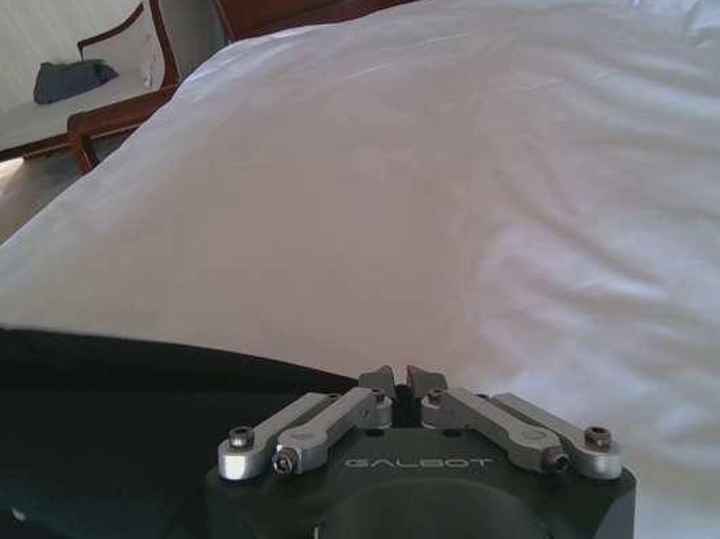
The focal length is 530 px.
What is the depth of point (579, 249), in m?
0.380
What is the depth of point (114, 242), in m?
0.595
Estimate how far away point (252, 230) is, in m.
0.533
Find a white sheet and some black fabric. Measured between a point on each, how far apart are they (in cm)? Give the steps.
White sheet: at (533, 188), depth: about 45.3 cm
Black fabric: at (59, 80), depth: about 318.4 cm
Offset across the image: about 227.5 cm
Depth offset = 318.4 - 45.3 = 273.1 cm
Distance = sqrt(offset across the image^2 + depth offset^2) = sqrt(227.5^2 + 273.1^2) = 355.4 cm
